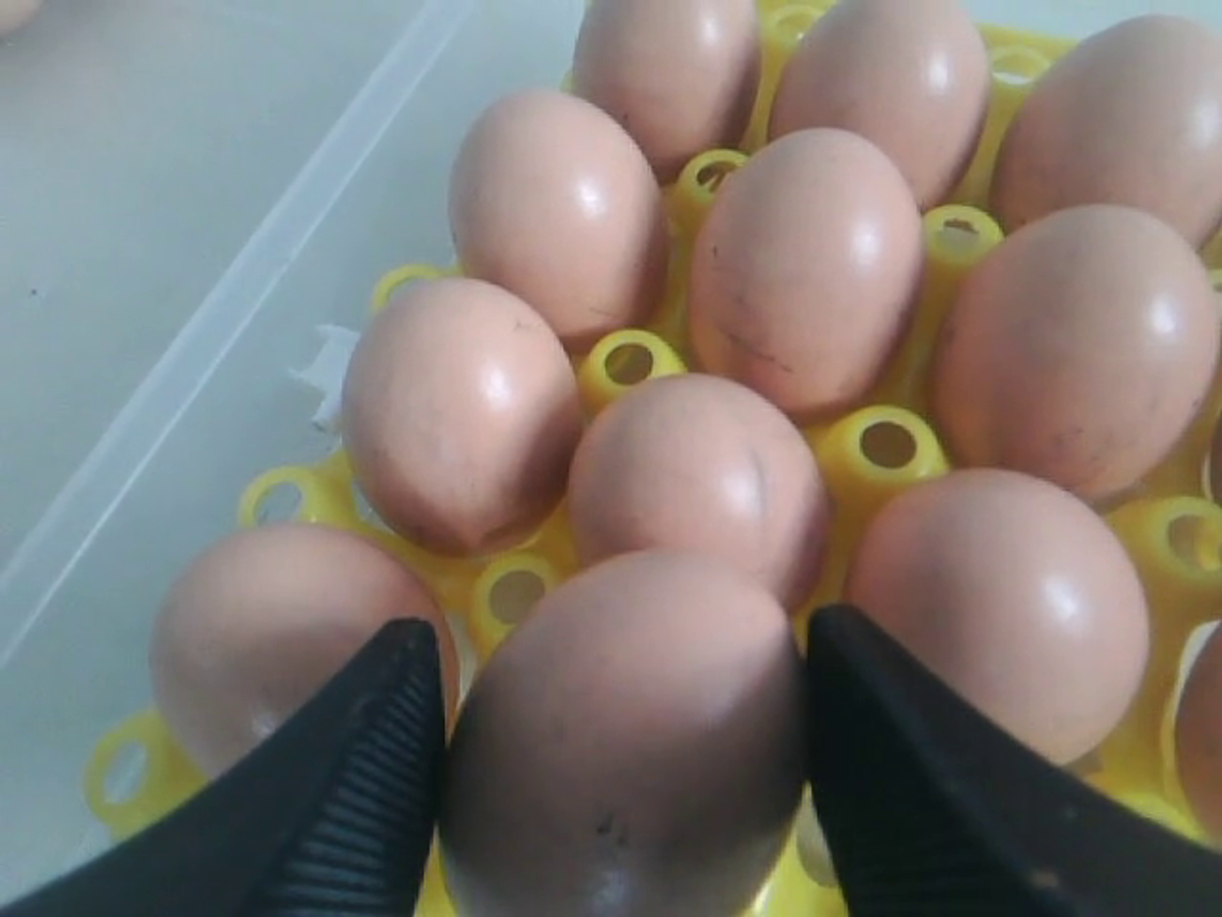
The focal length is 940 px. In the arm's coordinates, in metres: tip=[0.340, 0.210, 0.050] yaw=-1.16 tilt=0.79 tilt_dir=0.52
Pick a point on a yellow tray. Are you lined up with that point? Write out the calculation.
Yellow tray: pixel (888, 446)
Where the gripper would land, going straight down: (619, 685)
Gap right in the picture: about 0.044 m
Gap up in the picture: about 0.044 m
Picture right, in the arm's axes = (cos(yaw), sin(yaw)) = (cos(-1.16), sin(-1.16)) = (0.399, -0.917)
Picture up, in the arm's axes = (-sin(yaw), cos(yaw)) = (0.917, 0.399)
Move = gap right * picture right + gap up * picture up = 0.044 * (0.399, -0.917) + 0.044 * (0.917, 0.399) = (0.058, -0.023) m
Goal = tip + move = (0.340, 0.210) + (0.058, -0.023) = (0.398, 0.187) m
Length of the move = sqrt(0.058^2 + (-0.023)^2) = 0.062 m
Lined up (within 0.02 m)? 0.062 >= 0.02, so no
